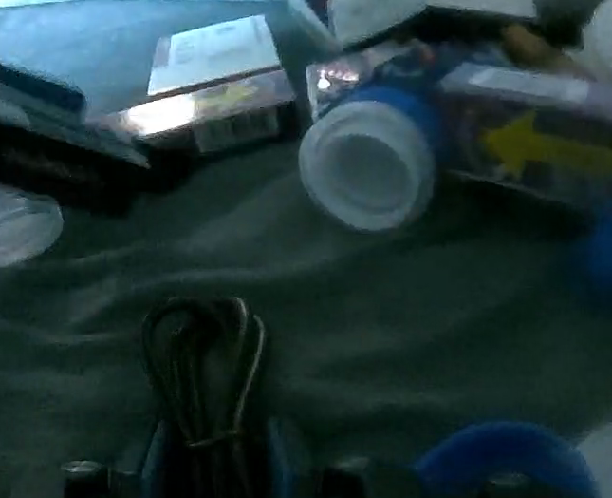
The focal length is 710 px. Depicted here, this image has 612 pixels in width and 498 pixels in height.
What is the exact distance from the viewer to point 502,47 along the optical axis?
247 millimetres

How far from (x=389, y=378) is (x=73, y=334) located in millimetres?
96

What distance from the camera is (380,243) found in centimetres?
20.0

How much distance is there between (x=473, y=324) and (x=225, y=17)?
31.2 cm

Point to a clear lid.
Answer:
(10, 228)

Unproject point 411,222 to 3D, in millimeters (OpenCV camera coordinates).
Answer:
(30, -7, 202)

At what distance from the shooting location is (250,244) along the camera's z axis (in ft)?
0.703

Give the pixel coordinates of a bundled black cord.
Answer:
(204, 374)

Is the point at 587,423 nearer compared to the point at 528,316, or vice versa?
the point at 587,423

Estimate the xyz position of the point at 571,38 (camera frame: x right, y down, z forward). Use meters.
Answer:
(0.110, -0.085, 0.269)

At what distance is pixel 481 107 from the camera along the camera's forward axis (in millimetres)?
181

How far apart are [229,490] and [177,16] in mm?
377

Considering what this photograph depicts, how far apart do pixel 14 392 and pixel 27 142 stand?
70 millimetres

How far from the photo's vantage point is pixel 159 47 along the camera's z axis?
1.175 ft

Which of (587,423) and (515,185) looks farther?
(515,185)

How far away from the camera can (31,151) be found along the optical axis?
7.43 inches

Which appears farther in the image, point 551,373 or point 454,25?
point 454,25

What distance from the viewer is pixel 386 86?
0.213 m

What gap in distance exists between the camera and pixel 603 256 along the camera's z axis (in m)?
0.167
